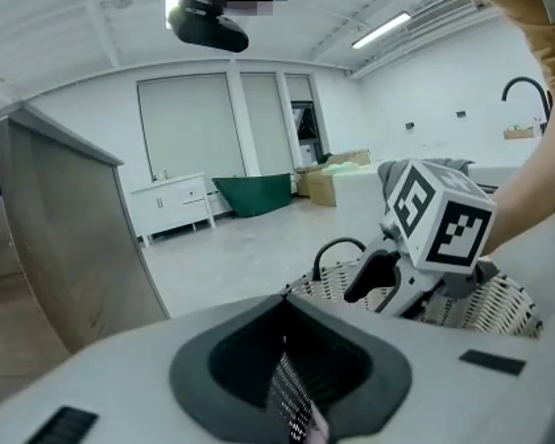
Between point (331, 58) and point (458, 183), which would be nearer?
point (458, 183)

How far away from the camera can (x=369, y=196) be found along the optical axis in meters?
0.535

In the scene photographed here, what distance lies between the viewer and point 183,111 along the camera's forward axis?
281.4cm

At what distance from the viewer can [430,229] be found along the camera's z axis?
0.433 feet

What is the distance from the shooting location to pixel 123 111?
2368mm

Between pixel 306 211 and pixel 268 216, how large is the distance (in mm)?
538

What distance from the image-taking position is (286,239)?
1.819 m

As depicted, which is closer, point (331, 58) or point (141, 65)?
point (141, 65)

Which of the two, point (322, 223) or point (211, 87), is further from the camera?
point (211, 87)

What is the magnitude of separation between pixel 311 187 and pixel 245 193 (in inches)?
37.37

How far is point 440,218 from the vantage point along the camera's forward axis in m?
0.127

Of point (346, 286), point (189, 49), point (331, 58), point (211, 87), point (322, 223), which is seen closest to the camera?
point (346, 286)

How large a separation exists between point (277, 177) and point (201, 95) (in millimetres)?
1965

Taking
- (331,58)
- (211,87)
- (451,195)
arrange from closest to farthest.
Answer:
(451,195) < (211,87) < (331,58)

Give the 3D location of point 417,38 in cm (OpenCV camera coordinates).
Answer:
(249.7, -318.1, 220.9)

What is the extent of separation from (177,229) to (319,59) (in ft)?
13.820

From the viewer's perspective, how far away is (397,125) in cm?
371.7

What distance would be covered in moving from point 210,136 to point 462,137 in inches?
181.03

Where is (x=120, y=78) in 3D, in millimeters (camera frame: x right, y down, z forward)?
(-2536, -2221, 2213)

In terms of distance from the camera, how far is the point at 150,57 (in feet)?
7.140

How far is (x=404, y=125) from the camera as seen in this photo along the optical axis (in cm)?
358.5

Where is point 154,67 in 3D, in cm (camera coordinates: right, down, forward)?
(-204.2, -247.7, 240.5)

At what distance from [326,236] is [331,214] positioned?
25.29 inches
